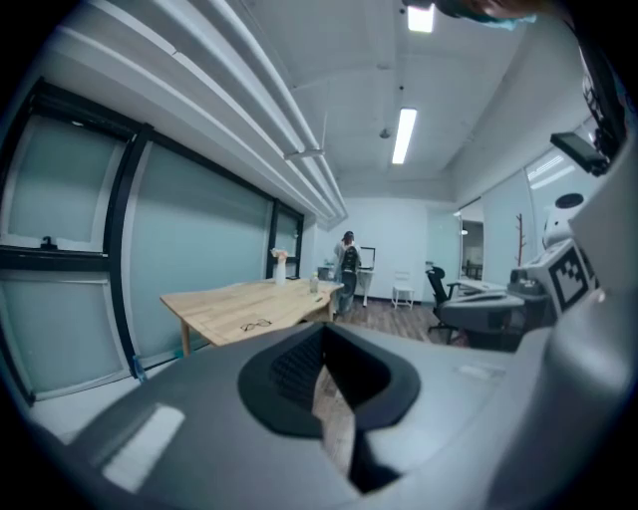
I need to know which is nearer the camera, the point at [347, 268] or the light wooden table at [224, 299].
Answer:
That would be the light wooden table.
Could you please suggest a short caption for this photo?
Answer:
Wide-angle robot view of a bright room
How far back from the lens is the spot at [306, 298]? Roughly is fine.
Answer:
It's about 1.0 metres away.
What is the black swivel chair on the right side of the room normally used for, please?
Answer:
It is normally used for sitting on, such as while working at a desk.
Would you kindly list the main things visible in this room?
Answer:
In view are a wooden table with glasses on it, frosted windows, ceiling pipes, ceiling lights, a black swivel chair, a white chair, a standing figure in the background and some robot equipment.
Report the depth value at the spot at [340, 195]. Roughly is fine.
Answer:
The camera is 2.5 metres from the spot at [340, 195].
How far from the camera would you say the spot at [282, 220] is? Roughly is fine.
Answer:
Looks like 2.4 metres.
